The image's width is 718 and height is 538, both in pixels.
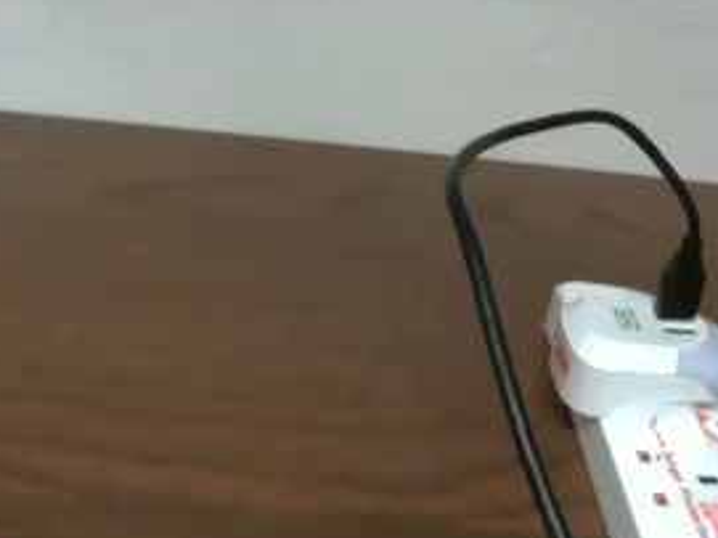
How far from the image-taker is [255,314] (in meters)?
0.42

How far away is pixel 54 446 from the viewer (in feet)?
1.09

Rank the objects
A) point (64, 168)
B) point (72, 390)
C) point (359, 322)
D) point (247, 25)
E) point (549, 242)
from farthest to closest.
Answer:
point (247, 25) → point (64, 168) → point (549, 242) → point (359, 322) → point (72, 390)

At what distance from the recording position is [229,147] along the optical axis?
590 millimetres

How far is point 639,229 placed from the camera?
1.730 ft

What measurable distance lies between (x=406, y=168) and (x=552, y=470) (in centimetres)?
29.0

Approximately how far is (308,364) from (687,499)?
17.2cm

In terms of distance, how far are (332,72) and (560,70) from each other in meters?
0.15

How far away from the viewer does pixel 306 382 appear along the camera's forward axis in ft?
1.23

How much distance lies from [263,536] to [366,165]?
0.33 metres

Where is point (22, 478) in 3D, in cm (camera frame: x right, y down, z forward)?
(-12.2, 7.6, 31.7)

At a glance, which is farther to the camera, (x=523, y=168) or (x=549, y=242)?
(x=523, y=168)

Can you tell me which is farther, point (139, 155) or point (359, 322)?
point (139, 155)

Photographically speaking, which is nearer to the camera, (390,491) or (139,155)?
(390,491)

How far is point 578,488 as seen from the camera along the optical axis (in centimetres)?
32.9

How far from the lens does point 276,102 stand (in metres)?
0.60

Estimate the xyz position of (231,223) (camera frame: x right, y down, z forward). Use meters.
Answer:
(-0.072, -0.026, 0.496)

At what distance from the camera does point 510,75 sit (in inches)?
23.10

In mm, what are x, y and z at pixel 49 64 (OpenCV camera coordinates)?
(-207, -137, 587)

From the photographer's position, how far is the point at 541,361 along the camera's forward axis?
401mm

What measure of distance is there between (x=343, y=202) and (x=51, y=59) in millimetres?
226

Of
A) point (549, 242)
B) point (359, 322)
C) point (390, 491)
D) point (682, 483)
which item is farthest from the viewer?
point (549, 242)

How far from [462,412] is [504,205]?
0.684 feet
